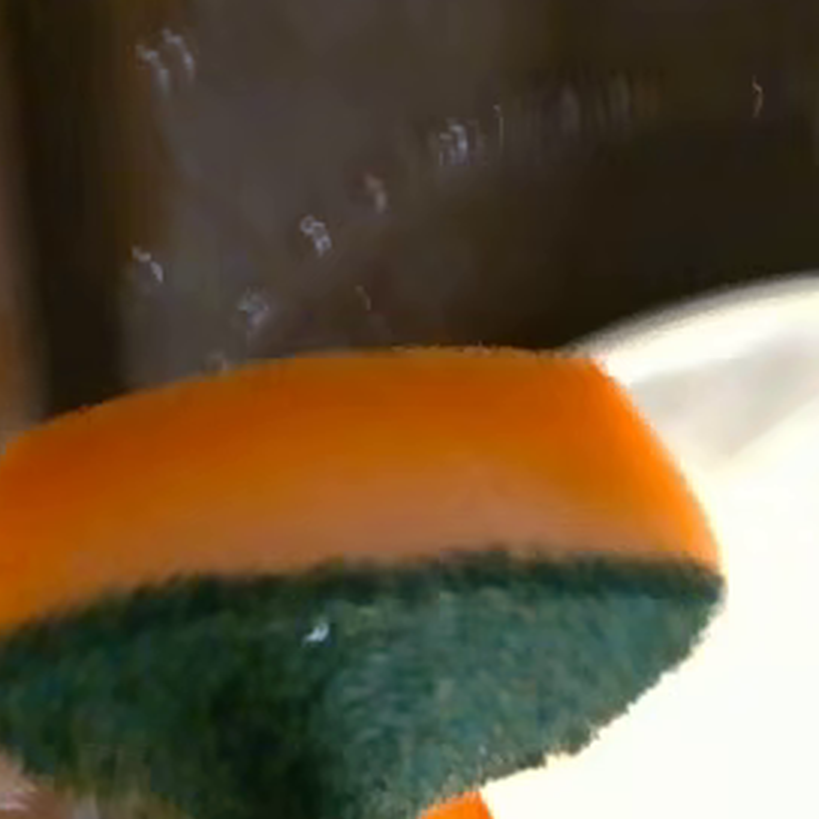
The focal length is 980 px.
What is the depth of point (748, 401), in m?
0.166
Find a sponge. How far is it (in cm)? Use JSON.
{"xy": [338, 570], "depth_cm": 6.2}
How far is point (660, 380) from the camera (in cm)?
16.3
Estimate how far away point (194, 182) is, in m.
0.146
